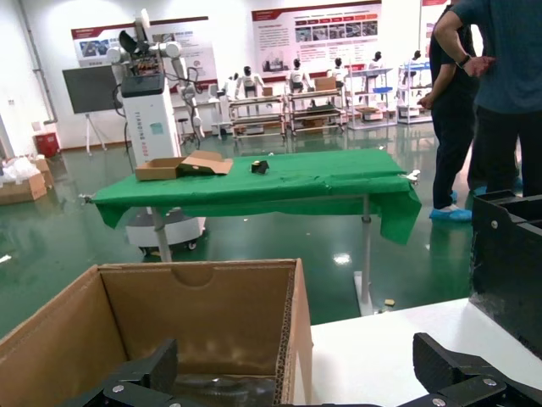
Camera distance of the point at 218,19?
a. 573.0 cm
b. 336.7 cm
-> a. 573.0 cm
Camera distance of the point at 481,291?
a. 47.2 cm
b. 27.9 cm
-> a. 47.2 cm
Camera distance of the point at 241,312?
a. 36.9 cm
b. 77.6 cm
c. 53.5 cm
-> a. 36.9 cm
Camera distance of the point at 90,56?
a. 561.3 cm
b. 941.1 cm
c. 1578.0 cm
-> a. 561.3 cm
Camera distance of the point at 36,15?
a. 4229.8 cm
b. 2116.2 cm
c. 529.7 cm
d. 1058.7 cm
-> c. 529.7 cm
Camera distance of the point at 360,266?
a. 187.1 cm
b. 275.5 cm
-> a. 187.1 cm
